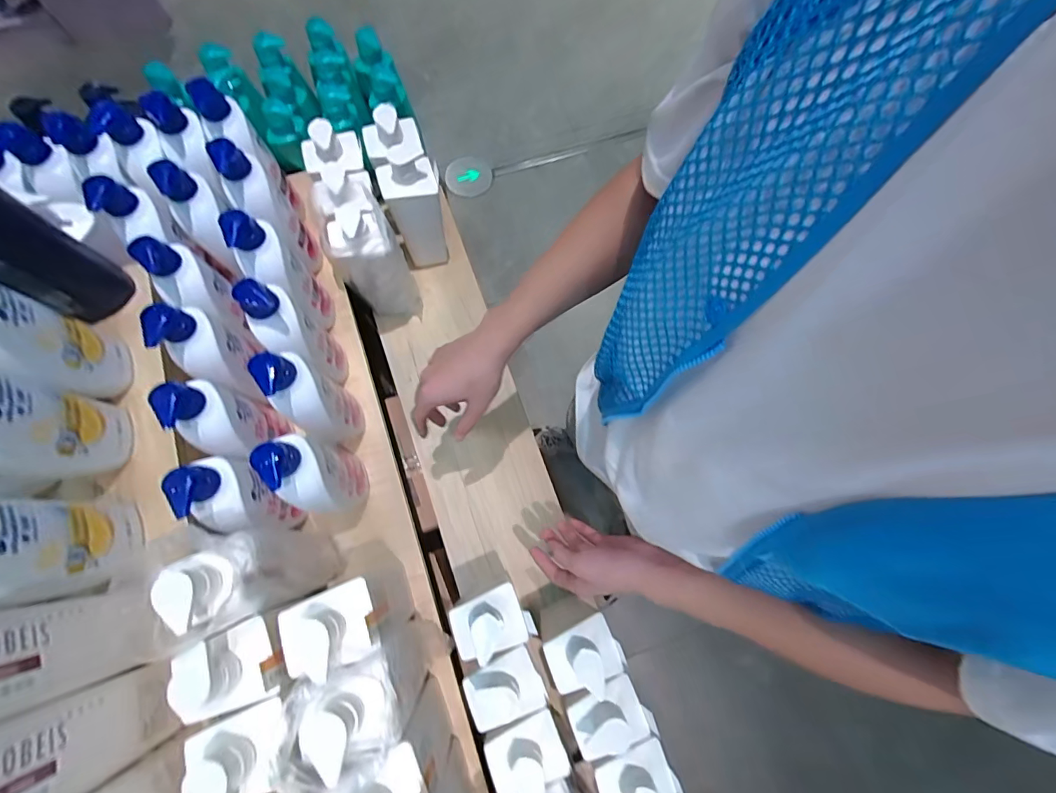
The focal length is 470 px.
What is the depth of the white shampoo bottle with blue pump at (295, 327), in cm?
58.5
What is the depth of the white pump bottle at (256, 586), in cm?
51.2
